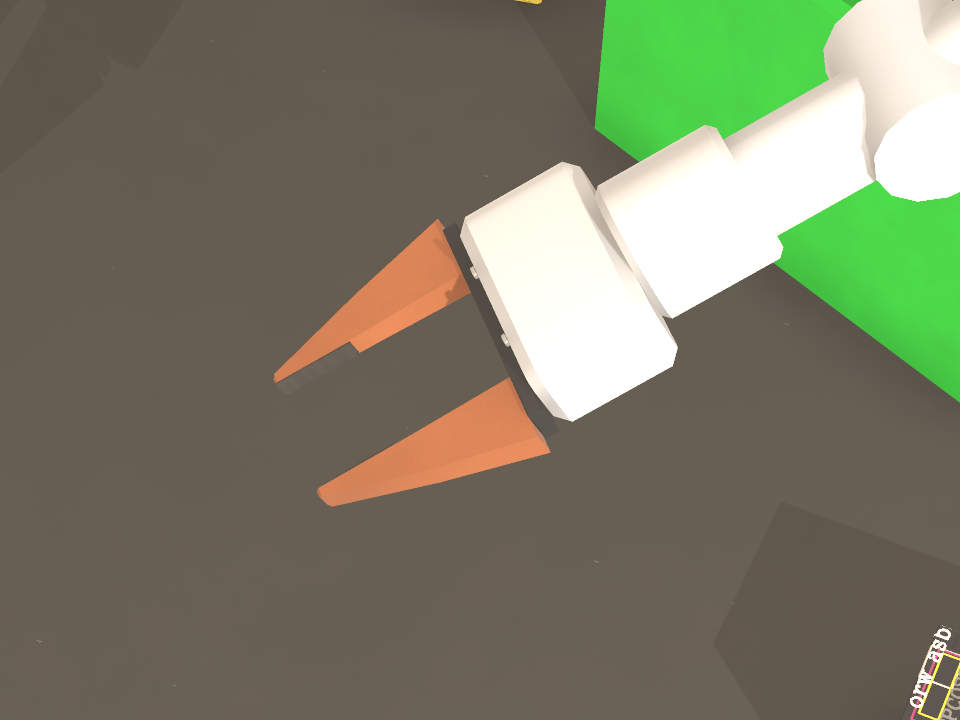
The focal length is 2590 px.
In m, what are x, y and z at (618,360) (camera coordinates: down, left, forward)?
(0.000, -0.050, 0.929)

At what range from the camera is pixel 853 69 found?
3.070ft

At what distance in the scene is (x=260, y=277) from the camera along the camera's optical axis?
128.1cm

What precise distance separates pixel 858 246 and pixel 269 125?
0.32m

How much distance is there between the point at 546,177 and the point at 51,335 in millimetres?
372

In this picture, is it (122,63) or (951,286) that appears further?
(122,63)

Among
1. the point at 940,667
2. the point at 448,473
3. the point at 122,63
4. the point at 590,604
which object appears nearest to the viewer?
the point at 448,473

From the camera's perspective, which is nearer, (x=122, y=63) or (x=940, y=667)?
(x=940, y=667)

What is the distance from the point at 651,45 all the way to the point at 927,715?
1.299 ft

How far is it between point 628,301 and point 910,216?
31.4cm

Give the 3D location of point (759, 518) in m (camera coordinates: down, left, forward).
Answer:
(0.073, -0.129, 1.191)

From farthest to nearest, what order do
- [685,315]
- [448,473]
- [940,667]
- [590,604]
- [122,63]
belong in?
[122,63] → [685,315] → [590,604] → [940,667] → [448,473]

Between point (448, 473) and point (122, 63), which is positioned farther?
point (122, 63)

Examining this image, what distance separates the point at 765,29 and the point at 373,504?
11.30 inches

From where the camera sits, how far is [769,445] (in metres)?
1.22

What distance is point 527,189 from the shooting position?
3.169 ft

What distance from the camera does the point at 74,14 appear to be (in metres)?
1.40

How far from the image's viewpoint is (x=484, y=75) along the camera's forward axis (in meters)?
1.38

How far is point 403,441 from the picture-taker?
0.95m

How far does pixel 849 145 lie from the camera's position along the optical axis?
3.046 ft

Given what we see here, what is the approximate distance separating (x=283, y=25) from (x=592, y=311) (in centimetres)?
52.4

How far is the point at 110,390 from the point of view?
1.23 meters

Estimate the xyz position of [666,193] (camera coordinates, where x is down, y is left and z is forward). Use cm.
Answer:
(-6.0, -6.7, 93.1)
